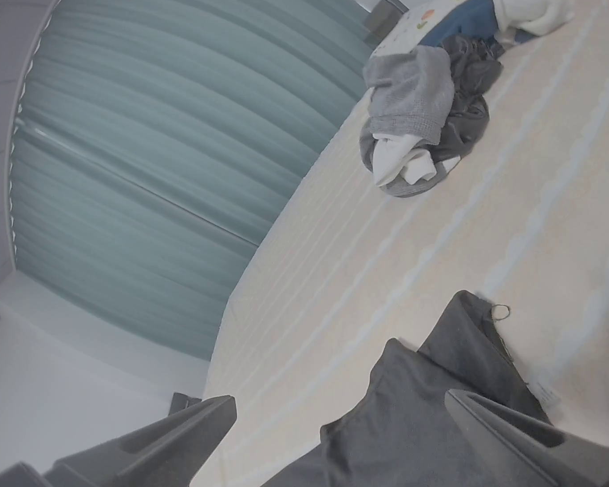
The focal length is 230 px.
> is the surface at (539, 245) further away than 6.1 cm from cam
Yes
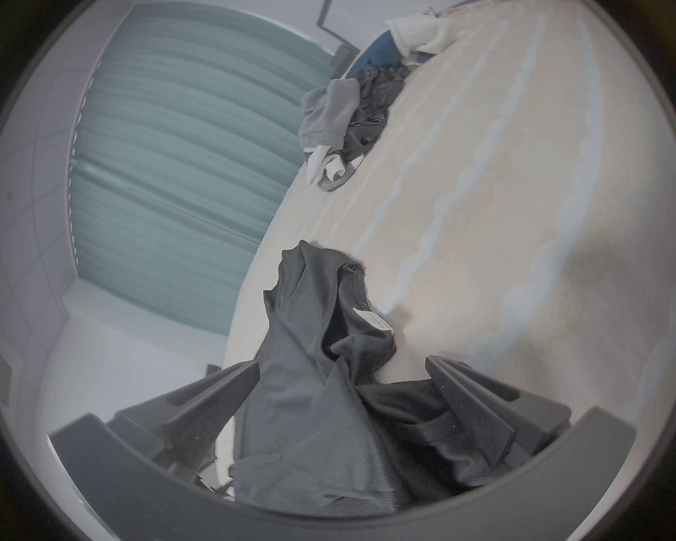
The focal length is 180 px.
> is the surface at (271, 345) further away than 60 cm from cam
No
